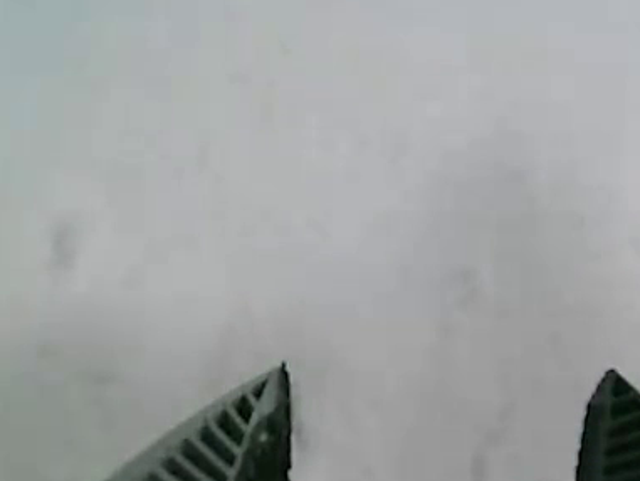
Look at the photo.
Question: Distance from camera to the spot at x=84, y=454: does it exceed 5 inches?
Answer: Yes.

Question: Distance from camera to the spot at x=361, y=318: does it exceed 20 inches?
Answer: No.

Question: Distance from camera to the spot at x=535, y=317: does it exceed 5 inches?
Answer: Yes.

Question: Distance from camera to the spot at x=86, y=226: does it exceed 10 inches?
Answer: No.

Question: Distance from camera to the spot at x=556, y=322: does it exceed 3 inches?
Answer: Yes.

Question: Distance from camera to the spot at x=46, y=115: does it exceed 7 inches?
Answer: Yes.

